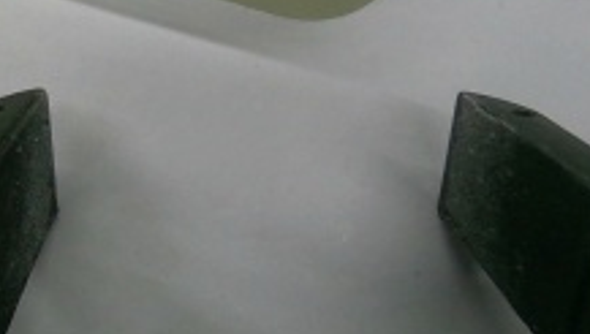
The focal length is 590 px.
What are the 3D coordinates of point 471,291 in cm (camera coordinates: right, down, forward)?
(2.9, 2.0, 10.6)

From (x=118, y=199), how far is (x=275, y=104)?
3.5cm

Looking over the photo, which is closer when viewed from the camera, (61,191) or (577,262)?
(577,262)

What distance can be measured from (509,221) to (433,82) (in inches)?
1.80

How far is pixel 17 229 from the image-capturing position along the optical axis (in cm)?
7.2

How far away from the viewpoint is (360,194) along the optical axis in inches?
4.31

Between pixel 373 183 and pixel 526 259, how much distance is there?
35mm

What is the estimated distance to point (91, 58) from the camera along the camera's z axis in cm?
11.1

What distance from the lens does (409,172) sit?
0.113 metres

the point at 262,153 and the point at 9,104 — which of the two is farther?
the point at 262,153

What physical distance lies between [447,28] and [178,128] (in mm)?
61

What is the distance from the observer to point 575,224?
7.2 cm

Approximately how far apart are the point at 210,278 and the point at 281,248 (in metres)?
0.013

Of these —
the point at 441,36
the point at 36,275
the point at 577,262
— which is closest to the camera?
the point at 577,262

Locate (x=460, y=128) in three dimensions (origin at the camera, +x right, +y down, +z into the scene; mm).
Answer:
(24, -6, 92)

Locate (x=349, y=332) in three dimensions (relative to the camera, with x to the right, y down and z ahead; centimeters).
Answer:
(0.8, 2.6, 10.0)

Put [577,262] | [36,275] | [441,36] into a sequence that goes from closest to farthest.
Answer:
[577,262]
[36,275]
[441,36]

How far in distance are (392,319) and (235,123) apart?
1.69 inches

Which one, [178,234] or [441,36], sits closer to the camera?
[178,234]

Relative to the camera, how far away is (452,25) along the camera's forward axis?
0.421 feet

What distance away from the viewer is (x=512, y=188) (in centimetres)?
8.2

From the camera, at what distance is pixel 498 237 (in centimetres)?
8.5

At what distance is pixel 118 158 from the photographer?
0.342 ft
